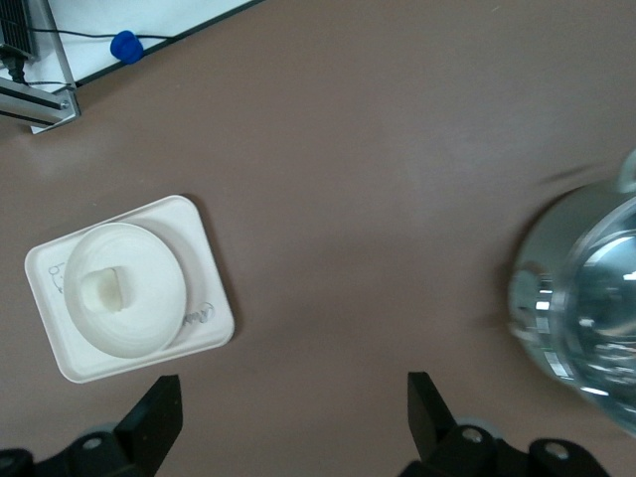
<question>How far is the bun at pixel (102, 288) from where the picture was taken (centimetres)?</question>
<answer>about 54 cm</answer>
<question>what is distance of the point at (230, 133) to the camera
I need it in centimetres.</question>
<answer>about 51 cm</answer>
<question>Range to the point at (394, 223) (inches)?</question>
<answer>about 19 in</answer>
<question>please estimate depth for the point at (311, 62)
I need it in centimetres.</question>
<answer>about 48 cm</answer>
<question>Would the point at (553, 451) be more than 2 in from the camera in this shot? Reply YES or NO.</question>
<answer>YES</answer>
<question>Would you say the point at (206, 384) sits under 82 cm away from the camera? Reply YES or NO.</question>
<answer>YES</answer>
